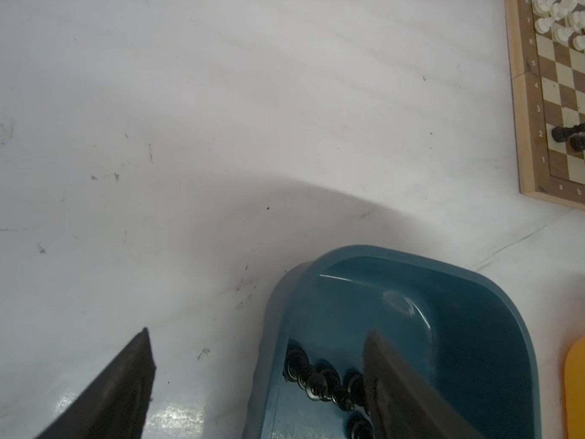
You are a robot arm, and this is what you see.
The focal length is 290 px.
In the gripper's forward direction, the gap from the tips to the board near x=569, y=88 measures 255 millimetres.
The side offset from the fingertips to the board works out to 340 millimetres to the right.
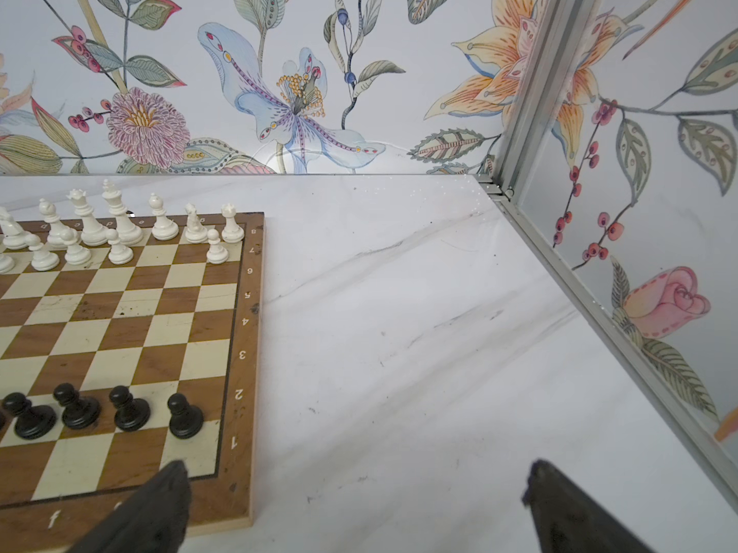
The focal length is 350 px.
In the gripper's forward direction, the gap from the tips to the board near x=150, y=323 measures 128 millimetres.
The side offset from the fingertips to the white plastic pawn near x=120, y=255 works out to 175 millimetres to the left.
